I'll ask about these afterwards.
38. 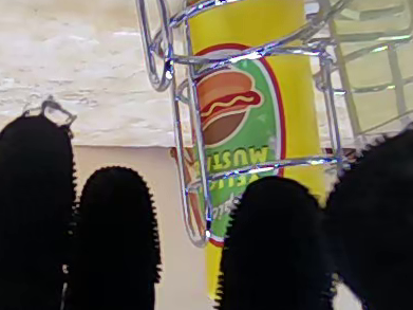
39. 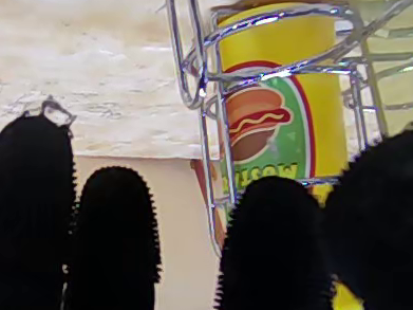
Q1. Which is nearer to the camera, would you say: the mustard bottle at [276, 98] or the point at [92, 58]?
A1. mustard bottle at [276, 98]

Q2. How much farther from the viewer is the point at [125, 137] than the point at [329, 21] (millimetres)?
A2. 188

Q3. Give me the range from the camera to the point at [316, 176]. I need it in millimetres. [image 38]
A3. 215

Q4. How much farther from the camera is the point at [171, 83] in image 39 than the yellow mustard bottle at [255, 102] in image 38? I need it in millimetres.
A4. 102

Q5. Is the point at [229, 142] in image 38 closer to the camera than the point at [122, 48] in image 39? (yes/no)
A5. yes

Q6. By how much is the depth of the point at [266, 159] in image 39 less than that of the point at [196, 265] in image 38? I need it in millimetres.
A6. 268

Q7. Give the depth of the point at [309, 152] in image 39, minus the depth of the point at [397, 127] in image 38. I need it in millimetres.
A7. 38

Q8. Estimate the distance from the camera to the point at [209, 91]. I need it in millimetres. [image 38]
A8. 222

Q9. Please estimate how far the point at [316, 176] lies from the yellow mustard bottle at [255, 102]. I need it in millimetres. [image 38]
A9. 34

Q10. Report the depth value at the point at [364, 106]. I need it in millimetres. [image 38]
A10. 190

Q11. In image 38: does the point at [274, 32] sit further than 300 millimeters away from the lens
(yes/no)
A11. no

